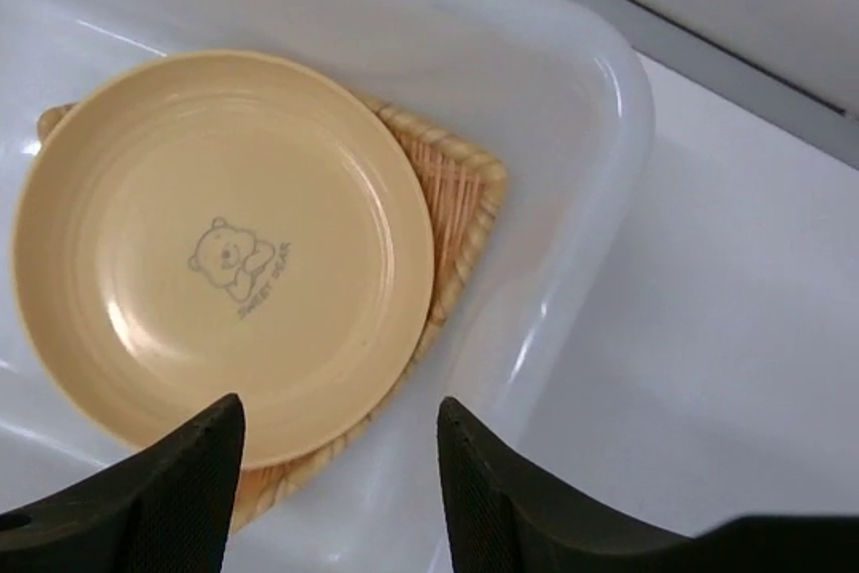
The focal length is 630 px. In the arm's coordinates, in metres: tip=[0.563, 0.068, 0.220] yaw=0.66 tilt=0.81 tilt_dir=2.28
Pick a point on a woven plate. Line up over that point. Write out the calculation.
Woven plate: pixel (465, 179)
Going straight down, the gripper lands at: (369, 347)
Offset right in the picture ≈ 0.044 m
Offset up in the picture ≈ 0.077 m
Picture right, in the arm's axes = (cos(yaw), sin(yaw)) = (cos(0.66), sin(0.66)) = (0.790, 0.613)
Picture up, in the arm's axes = (-sin(yaw), cos(yaw)) = (-0.613, 0.790)
Move = offset right · picture right + offset up · picture up = 0.044 · (0.790, 0.613) + 0.077 · (-0.613, 0.790) = (-0.012, 0.088) m
New position = tip + move = (0.563, 0.068) + (-0.012, 0.088) = (0.551, 0.156) m
Length of the move = √((-0.012)² + 0.088²) = 0.089 m
Lined up before moving (within 0.02 m)? 0.089 ≥ 0.02, so no
